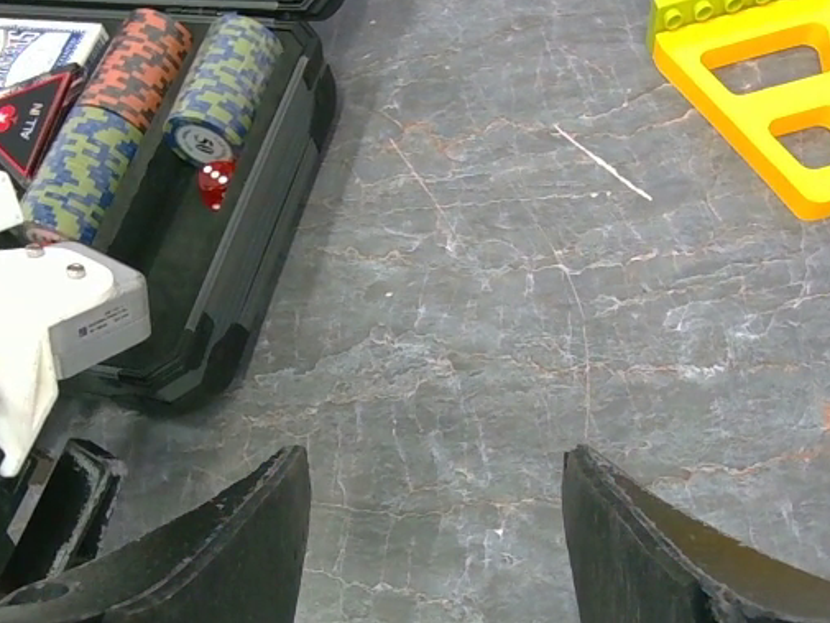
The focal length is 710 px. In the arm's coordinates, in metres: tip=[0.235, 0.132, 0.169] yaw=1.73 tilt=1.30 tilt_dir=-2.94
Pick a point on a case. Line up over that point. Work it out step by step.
Case: at (206, 253)
Going straight down, the gripper lands at: (498, 572)
Offset right in the image ≈ -0.119 m
Offset up in the image ≈ 0.130 m
Image right, in the arm's axes = (cos(yaw), sin(yaw)) = (cos(1.73), sin(1.73)) = (-0.159, 0.987)
Image up, in the arm's axes = (-sin(yaw), cos(yaw)) = (-0.987, -0.159)
Move = offset right * image right + offset up * image up = -0.119 * (-0.159, 0.987) + 0.130 * (-0.987, -0.159) = (-0.109, -0.138) m
Target = tip + move = (0.235, 0.132) + (-0.109, -0.138) = (0.126, -0.006) m
Distance to move = sqrt((-0.109)^2 + (-0.138)^2) = 0.176 m
Already lined up (within 0.02 m)? 0.176 >= 0.02, so no
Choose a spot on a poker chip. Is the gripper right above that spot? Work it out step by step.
Poker chip: at (239, 51)
Going straight down, the gripper lands at: (498, 572)
Offset right in the image ≈ -0.112 m
Offset up in the image ≈ 0.238 m
Image right, in the arm's axes = (cos(yaw), sin(yaw)) = (cos(1.73), sin(1.73)) = (-0.159, 0.987)
Image up, in the arm's axes = (-sin(yaw), cos(yaw)) = (-0.987, -0.159)
Move = offset right * image right + offset up * image up = -0.112 * (-0.159, 0.987) + 0.238 * (-0.987, -0.159) = (-0.217, -0.148) m
Target = tip + move = (0.235, 0.132) + (-0.217, -0.148) = (0.018, -0.016) m
Distance to move = sqrt((-0.217)^2 + (-0.148)^2) = 0.263 m
Lined up (within 0.02 m)? 0.263 >= 0.02, so no
